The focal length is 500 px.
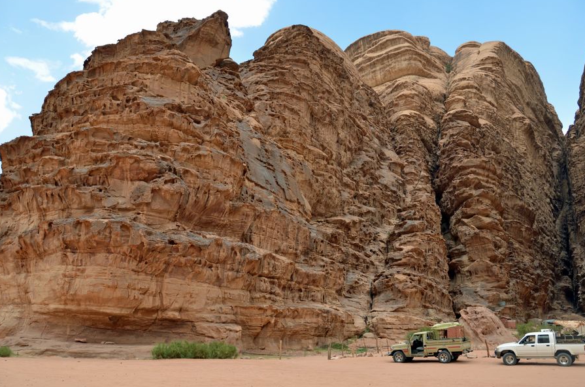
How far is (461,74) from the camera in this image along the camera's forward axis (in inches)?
3071

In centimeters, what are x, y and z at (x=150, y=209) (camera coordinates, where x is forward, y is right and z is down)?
(2264, -641, 73)

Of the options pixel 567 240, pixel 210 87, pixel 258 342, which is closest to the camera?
pixel 258 342

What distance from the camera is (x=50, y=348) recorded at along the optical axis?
62.5 ft

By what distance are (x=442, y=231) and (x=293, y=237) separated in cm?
2886

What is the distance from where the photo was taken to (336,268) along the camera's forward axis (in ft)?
119

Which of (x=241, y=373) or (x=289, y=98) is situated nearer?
(x=241, y=373)

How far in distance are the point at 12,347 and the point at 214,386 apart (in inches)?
447

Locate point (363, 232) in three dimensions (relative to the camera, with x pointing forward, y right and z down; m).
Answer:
(44.67, 6.38, 3.45)

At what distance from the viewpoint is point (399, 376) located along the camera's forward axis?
15981 mm

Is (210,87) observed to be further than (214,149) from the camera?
Yes

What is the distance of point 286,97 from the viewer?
142ft

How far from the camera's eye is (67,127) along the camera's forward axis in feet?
86.1

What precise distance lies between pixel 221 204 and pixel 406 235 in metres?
23.2

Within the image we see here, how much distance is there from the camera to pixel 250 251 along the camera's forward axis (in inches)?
1036

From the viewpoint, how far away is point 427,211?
49.2 meters

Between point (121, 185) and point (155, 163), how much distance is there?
1822 millimetres

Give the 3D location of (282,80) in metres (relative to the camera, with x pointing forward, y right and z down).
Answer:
(44.38, -0.87, -10.09)

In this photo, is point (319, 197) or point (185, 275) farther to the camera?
point (319, 197)

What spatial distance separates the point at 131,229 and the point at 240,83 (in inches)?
830

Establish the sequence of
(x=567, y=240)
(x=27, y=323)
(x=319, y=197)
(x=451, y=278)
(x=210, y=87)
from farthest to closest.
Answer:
(x=567, y=240) > (x=451, y=278) > (x=319, y=197) > (x=210, y=87) > (x=27, y=323)

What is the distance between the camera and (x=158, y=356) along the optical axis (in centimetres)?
1883

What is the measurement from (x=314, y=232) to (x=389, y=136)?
29.8m
